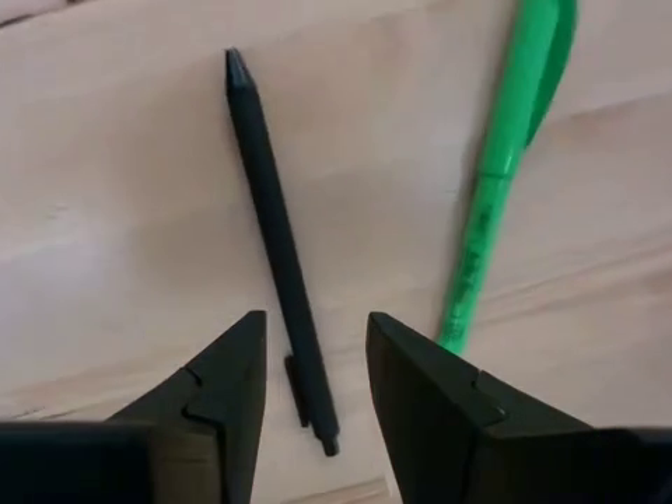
| the black pen at x=305, y=371 from gripper fingertips | 0.06 metres. |
| gripper lateral delta to the green pen at x=534, y=70 | 0.07 metres to the right. |
| the green pen at x=534, y=70 depth along approach from fingertips | 0.05 metres. |
| Own-frame vertical TCP shift toward the green pen at x=534, y=70 | Up. |
